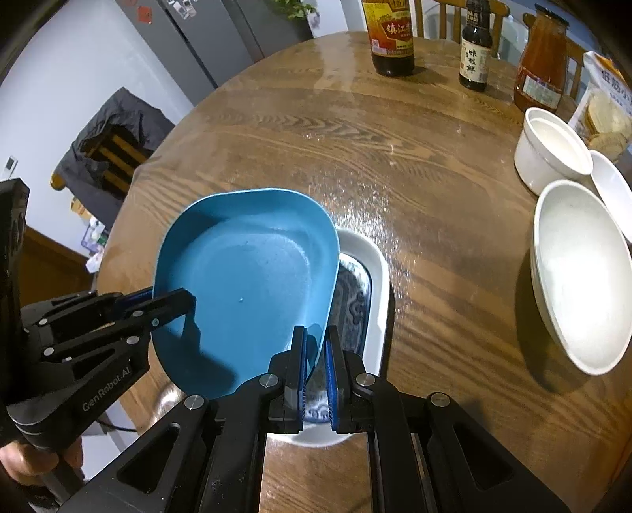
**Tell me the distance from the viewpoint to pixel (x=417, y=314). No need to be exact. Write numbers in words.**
One hundred fifty-eight millimetres.

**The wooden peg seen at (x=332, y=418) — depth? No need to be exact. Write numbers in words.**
Wooden peg not found.

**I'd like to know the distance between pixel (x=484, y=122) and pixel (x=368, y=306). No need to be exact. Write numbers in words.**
Two hundred fifty-nine millimetres.

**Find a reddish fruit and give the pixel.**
Not in this picture.

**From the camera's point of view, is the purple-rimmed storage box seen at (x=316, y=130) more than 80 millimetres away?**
No purple-rimmed storage box visible.

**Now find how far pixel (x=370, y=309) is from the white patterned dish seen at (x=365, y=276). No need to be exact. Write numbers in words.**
Twenty-three millimetres.

